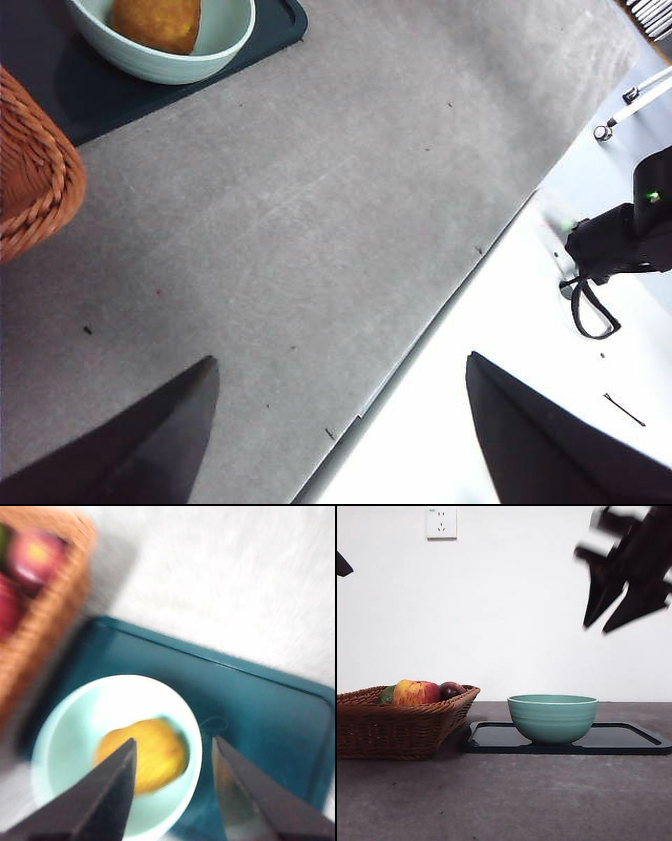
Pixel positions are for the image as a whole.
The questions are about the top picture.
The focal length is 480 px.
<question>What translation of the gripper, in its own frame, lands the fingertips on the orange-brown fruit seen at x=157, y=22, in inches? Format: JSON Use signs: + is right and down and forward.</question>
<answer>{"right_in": -4.7, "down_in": -4.0, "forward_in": 9.2}</answer>
